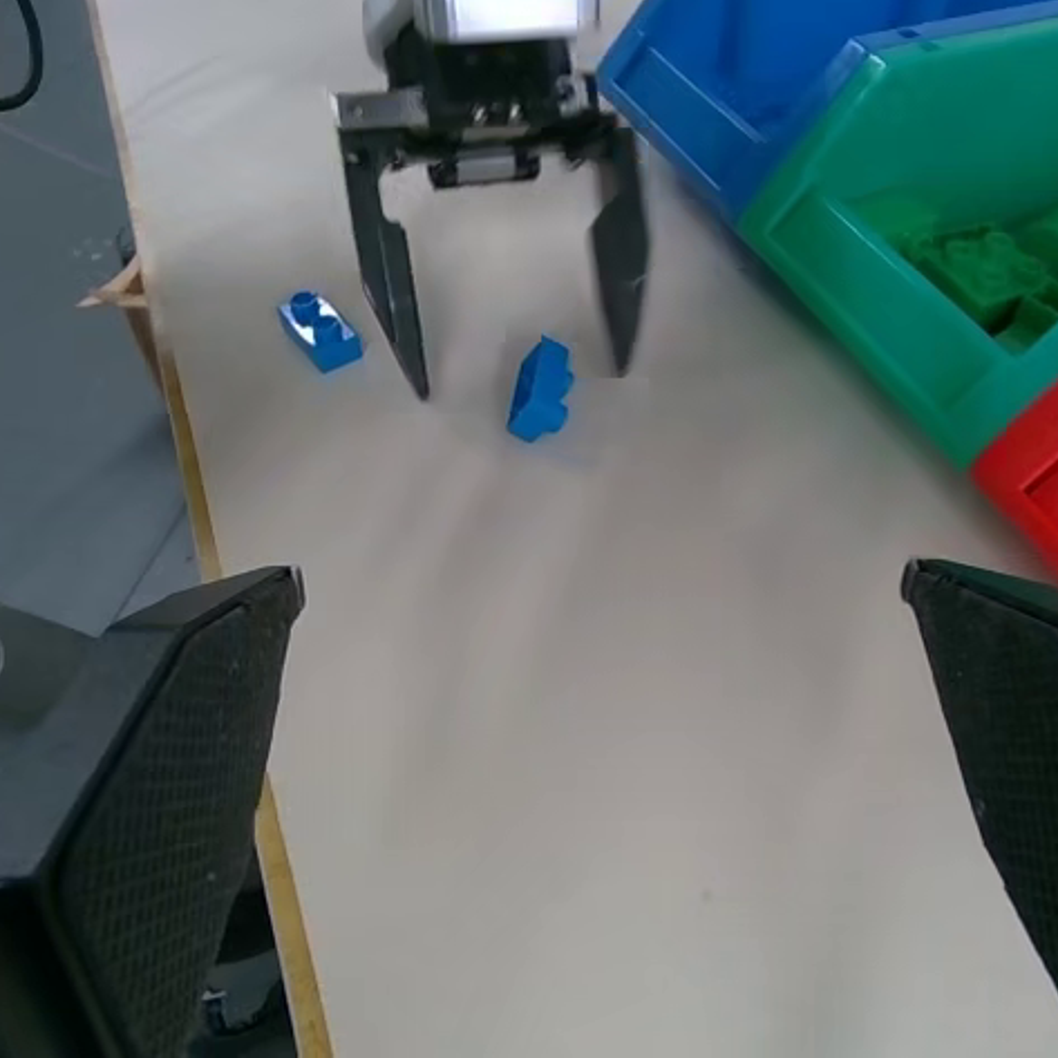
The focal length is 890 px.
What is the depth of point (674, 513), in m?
0.252
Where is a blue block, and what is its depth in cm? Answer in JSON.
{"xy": [537, 388], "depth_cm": 26.4}
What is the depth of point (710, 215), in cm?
34.4
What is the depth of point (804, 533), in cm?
24.6
